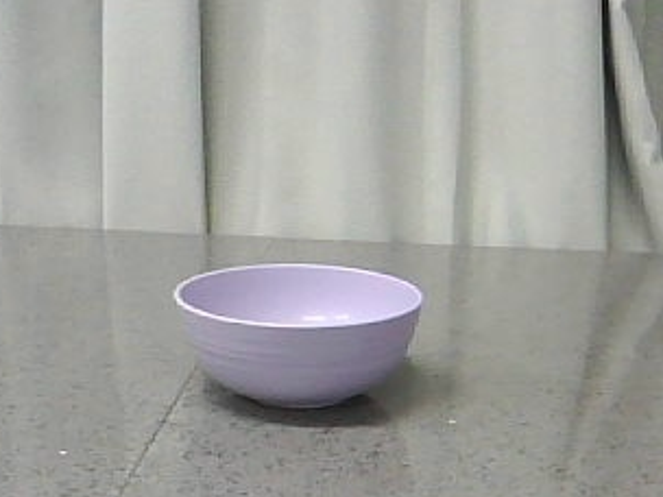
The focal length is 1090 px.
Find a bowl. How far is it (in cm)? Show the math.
Location: (288, 334)
Edges: (188, 335), (411, 335)
Apparent size = 411 - 188 = 223 px
Actual size ≈ 11.3 cm
Distance = focal length × actual size / apparent size = 1090 × 11.3 / 223 = 55.2 cm
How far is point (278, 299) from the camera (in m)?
0.645
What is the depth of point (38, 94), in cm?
98.1
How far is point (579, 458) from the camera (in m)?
0.539
